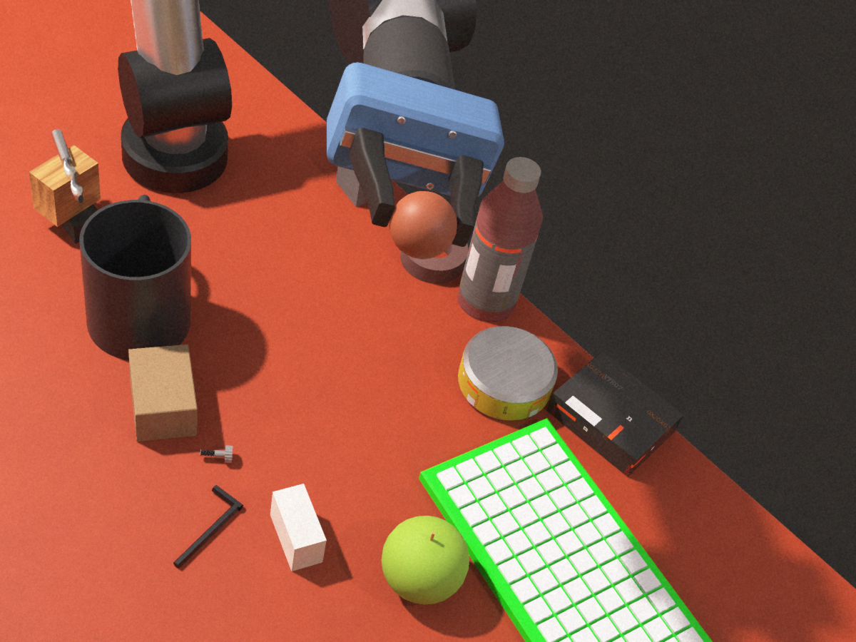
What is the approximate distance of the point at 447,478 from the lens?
105.5 centimetres

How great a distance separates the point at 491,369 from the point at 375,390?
0.339ft

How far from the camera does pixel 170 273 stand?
3.401 ft

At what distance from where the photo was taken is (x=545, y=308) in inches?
95.86

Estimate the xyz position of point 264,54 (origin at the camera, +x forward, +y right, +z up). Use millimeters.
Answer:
(2785, -357, 581)

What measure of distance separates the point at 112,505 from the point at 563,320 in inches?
59.27

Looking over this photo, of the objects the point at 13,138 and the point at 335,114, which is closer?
the point at 335,114

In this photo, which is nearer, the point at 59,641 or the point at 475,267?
the point at 59,641

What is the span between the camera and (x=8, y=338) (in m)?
1.099

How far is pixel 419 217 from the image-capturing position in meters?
0.730

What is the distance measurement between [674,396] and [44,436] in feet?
4.955

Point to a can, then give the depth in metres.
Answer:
(507, 373), 1.112 metres

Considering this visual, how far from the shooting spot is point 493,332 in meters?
1.139

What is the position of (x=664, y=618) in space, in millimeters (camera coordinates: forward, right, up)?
(1002, 186, -233)

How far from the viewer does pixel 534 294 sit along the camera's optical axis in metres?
2.453

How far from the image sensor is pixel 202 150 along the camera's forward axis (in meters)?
1.231

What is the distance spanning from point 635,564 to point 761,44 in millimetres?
2317

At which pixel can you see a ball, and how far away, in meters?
(423,225), 0.730 meters
